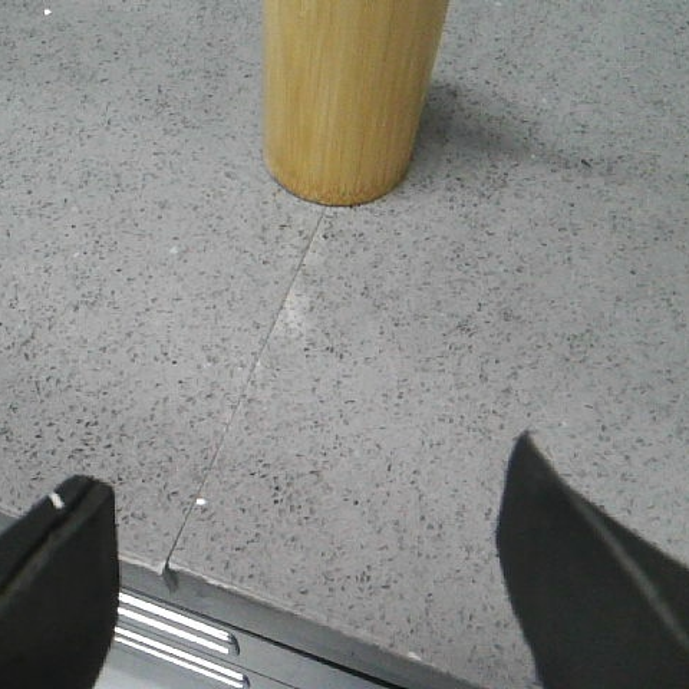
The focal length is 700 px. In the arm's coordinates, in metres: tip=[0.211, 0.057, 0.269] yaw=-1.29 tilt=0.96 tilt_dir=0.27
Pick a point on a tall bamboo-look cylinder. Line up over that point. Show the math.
Tall bamboo-look cylinder: at (346, 65)
Spot straight below the gripper: (307, 679)
Error right in the image ≈ 0.022 m
Error up in the image ≈ 0.216 m
Image right, in the arm's axes = (cos(yaw), sin(yaw)) = (cos(-1.29), sin(-1.29)) = (0.277, -0.961)
Image up, in the arm's axes = (-sin(yaw), cos(yaw)) = (0.961, 0.277)
Move = error right · image right + error up · image up = 0.022 · (0.277, -0.961) + 0.216 · (0.961, 0.277) = (0.214, 0.039) m
New position = tip + move = (0.211, 0.057) + (0.214, 0.039) = (0.425, 0.096) m
Distance to move = √(0.214² + 0.039²) = 0.218 m
Lined up before the move (within 0.02 m)? 0.218 ≥ 0.02, so no
